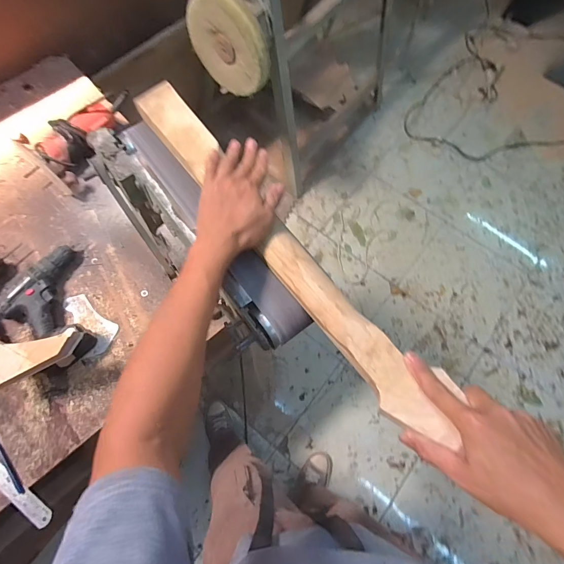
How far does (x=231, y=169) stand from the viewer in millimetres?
477

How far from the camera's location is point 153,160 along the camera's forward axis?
1.728 ft

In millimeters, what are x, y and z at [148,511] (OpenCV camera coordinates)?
(-89, 153, 235)

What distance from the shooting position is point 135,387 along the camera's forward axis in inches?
12.38

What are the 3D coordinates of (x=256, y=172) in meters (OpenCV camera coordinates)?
(-0.037, -0.147, 0.482)

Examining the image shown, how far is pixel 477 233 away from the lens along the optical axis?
1.632m

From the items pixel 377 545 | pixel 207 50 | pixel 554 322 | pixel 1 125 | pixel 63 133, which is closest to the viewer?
pixel 377 545

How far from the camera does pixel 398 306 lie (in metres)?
1.510

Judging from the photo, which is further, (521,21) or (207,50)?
(521,21)

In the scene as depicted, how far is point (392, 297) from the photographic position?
1.524m

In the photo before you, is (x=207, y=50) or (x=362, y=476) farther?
(x=362, y=476)

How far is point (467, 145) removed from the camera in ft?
6.070

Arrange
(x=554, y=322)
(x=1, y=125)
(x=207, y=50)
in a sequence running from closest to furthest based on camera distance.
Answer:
(x=1, y=125)
(x=207, y=50)
(x=554, y=322)

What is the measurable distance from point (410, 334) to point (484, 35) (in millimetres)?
1756

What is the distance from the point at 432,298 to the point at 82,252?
130.8 centimetres

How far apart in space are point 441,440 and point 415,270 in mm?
1273

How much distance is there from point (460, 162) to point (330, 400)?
47.30 inches

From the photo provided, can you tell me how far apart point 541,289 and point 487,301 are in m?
0.239

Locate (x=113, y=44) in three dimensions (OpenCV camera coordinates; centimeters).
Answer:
(-54.5, -76.4, 110.5)

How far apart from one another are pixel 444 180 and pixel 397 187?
0.666 feet

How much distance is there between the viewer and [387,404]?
39.7 cm

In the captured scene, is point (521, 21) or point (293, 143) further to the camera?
point (521, 21)

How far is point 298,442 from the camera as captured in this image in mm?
1297
